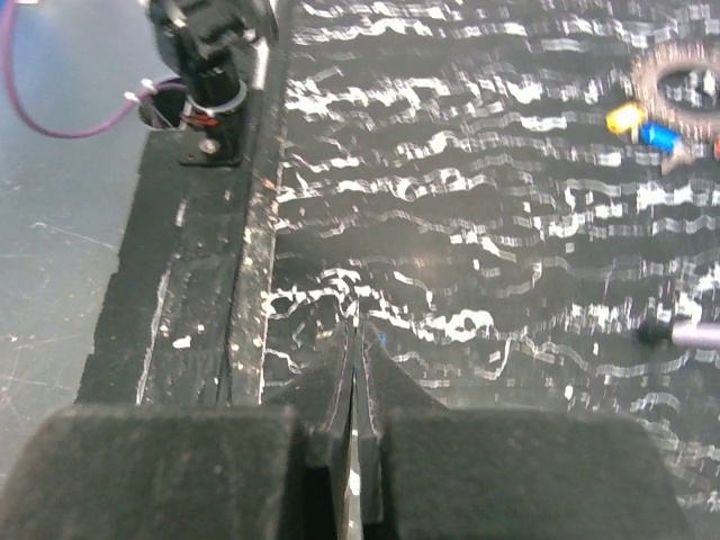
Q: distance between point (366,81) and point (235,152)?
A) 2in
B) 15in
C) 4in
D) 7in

D)

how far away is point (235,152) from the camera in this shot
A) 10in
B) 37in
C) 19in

C)

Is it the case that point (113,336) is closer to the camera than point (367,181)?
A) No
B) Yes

B)

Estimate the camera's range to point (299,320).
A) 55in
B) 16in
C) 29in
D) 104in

B)

